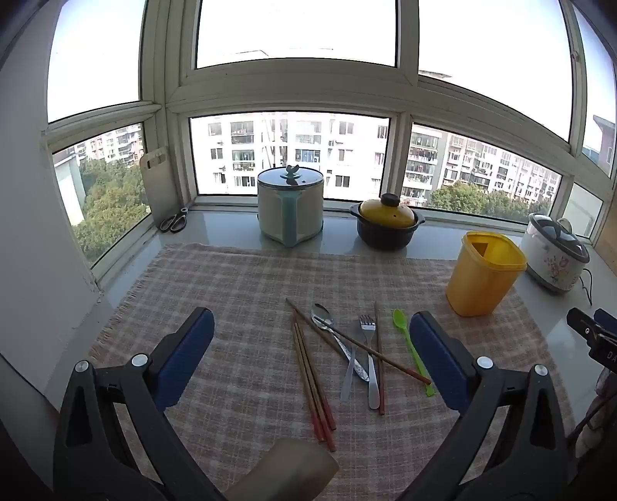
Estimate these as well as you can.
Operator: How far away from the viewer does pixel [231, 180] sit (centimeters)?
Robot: About 76.1 cm
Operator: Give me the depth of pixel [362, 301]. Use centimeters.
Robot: About 43.5 cm
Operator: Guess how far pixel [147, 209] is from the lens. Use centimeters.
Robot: About 63.1 cm
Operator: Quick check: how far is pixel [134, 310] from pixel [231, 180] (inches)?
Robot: About 20.9 in
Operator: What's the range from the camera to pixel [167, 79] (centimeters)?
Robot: About 49.8 cm
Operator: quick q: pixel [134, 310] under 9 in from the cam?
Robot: Nope
